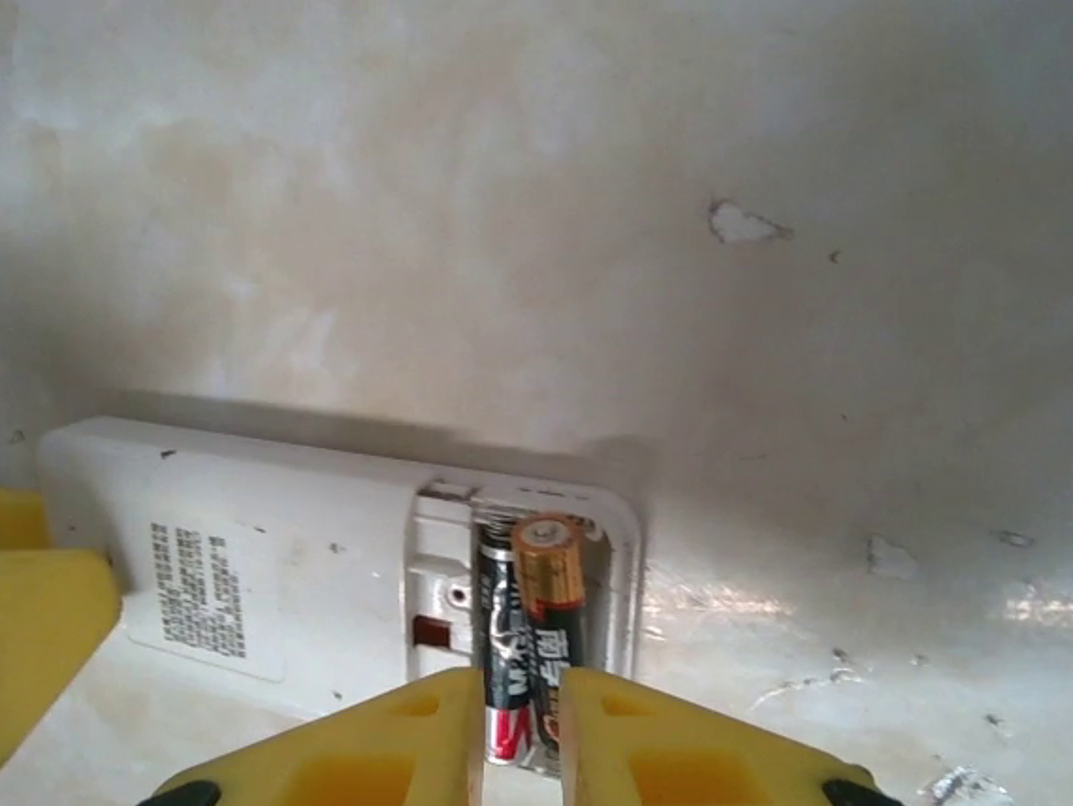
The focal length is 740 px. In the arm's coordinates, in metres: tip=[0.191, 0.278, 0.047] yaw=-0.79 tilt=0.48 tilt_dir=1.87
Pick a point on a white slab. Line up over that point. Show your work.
White slab: pixel (256, 530)
Going straight down, the gripper lands at: (596, 606)
Offset right in the picture ≈ -0.062 m
Offset up in the picture ≈ 0.005 m
Picture right, in the arm's axes = (cos(yaw), sin(yaw)) = (cos(-0.79), sin(-0.79)) = (0.704, -0.710)
Picture up, in the arm's axes = (-sin(yaw), cos(yaw)) = (0.710, 0.704)
Move = offset right × picture right + offset up × picture up = -0.062 × (0.704, -0.710) + 0.005 × (0.710, 0.704) = (-0.040, 0.048) m
Target = tip + move = (0.191, 0.278) + (-0.040, 0.048) = (0.151, 0.326) m
Length of the move = √((-0.040)² + 0.048²) = 0.062 m
Already lined up (within 0.02 m)? 0.062 ≥ 0.02, so no
